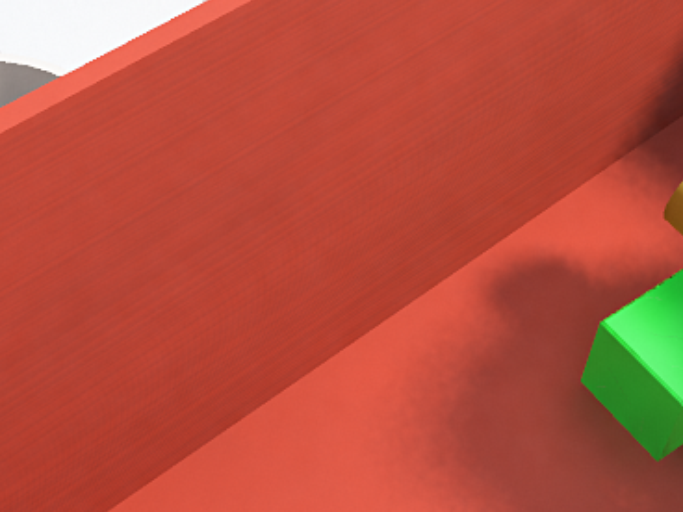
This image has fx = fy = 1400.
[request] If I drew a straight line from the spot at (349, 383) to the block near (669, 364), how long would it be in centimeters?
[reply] Straight line: 9.7 centimetres.
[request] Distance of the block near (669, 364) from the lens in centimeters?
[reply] Roughly 39.9 centimetres from the viewpoint.
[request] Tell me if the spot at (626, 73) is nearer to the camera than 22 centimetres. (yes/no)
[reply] no
